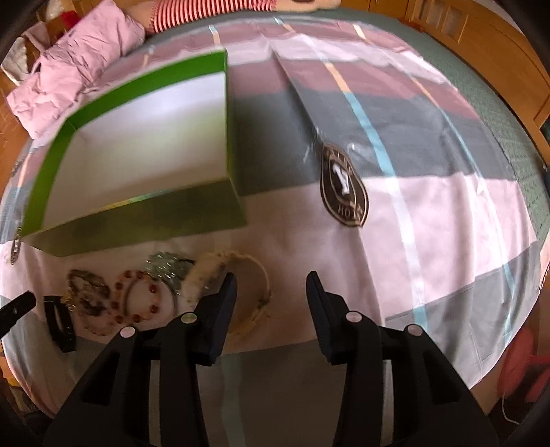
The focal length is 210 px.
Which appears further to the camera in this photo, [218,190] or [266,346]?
[266,346]

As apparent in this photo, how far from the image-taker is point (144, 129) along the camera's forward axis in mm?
237

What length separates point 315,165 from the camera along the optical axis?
0.652ft

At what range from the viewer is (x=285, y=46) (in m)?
0.320

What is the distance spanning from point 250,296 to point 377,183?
161 mm

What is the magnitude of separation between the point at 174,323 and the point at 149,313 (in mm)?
112

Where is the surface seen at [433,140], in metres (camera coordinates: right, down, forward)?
(0.228, -0.118, 0.215)

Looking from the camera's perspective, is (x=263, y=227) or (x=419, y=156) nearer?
(x=263, y=227)

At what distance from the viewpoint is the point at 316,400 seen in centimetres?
12.2

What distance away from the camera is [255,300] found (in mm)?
156

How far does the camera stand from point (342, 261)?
165 mm

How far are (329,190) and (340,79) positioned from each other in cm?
22.4

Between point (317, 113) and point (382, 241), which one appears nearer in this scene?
point (382, 241)

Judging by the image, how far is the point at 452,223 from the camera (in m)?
0.173

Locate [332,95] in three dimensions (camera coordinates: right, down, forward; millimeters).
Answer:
(85, -179, 247)

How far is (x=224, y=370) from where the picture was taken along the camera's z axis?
13.5cm

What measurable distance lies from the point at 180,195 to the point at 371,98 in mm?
293
